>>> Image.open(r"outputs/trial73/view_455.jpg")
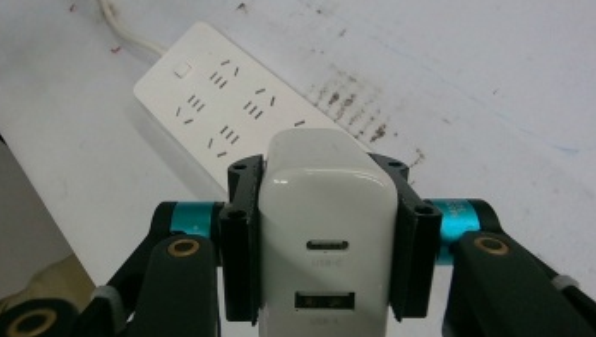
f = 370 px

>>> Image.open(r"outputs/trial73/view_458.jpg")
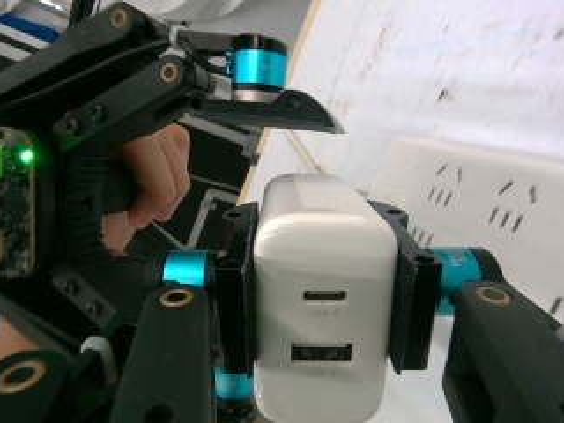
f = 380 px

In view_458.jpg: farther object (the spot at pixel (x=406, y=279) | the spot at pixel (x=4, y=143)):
spot at pixel (x=4, y=143)
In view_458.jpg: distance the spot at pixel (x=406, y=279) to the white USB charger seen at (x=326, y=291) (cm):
1.6
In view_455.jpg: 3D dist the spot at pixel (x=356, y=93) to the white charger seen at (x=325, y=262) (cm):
22.6
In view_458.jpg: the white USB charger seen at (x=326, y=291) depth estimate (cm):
8.1
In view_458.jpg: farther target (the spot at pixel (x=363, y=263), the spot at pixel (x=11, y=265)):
spot at pixel (x=11, y=265)
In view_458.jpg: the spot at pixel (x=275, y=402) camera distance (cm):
8.8
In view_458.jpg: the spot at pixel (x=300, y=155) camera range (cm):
44.0
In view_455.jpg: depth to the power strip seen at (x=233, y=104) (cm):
27.7
